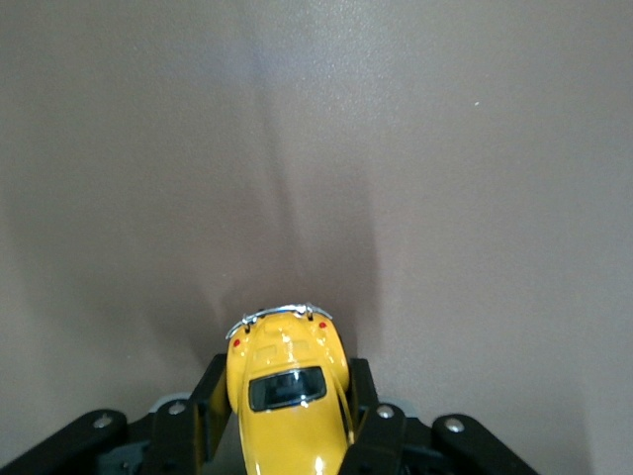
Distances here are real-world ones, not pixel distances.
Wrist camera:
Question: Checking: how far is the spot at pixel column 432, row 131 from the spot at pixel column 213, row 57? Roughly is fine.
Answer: 9 centimeters.

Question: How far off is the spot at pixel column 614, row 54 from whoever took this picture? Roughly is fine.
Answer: 16 centimeters.

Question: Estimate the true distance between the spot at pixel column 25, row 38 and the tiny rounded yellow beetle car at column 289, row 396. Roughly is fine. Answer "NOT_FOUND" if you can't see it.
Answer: 16 centimeters.

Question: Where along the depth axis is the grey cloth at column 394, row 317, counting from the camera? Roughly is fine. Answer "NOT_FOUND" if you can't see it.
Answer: NOT_FOUND

